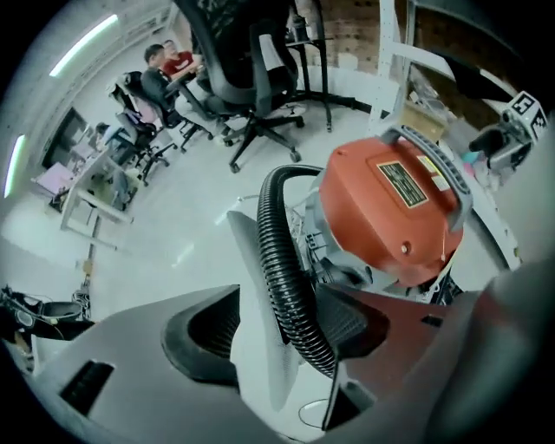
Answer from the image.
Prompt: At which pixel can you see the vacuum cleaner, and how far away, in centimeters? Write n/a for anything that's not in the picture.
Response: 400,207, 10.3 cm

Prompt: Need the camera-distance difference: the spot at 257,175 minus the spot at 257,303. Give it in centimeters.
Response: 29.4

